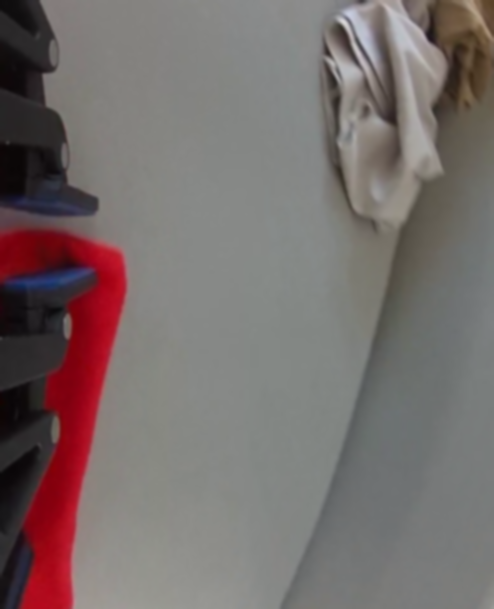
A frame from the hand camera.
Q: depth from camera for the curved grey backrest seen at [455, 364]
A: 479 mm.
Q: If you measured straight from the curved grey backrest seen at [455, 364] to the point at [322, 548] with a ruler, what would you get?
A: 247 mm.
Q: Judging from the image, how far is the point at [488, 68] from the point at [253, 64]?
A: 303 mm.
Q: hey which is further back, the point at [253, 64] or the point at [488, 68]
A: The point at [488, 68].
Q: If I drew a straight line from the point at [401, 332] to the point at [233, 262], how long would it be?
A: 298 mm.
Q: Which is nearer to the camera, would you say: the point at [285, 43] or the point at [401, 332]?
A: The point at [285, 43].
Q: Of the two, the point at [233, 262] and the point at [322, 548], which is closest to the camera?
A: The point at [233, 262].
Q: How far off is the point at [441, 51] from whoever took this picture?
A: 363 mm.
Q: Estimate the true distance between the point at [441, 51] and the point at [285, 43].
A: 200 mm.
